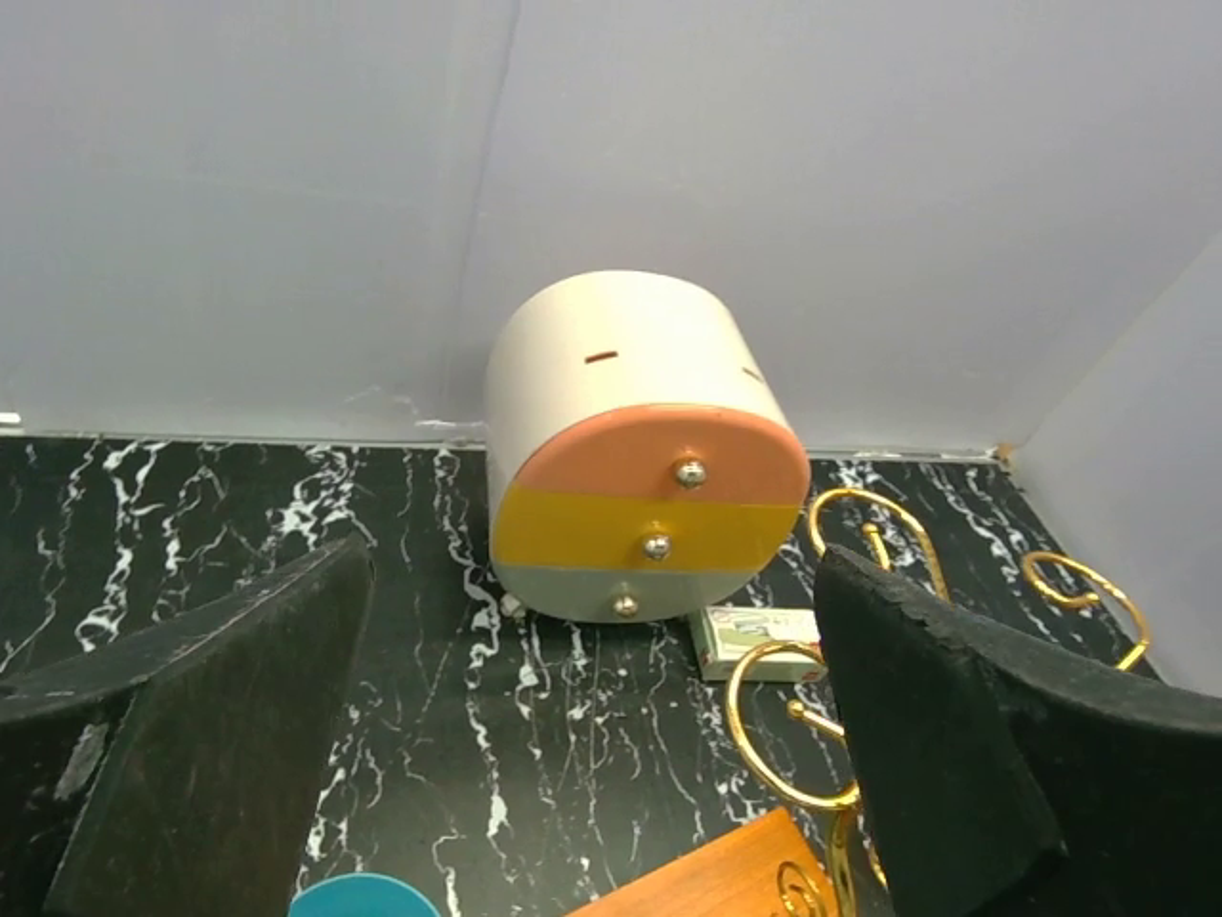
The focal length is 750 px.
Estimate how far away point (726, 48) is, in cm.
56.4
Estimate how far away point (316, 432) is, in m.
0.713
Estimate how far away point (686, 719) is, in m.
0.601
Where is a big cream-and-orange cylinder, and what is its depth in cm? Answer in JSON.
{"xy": [640, 447], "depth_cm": 48.0}
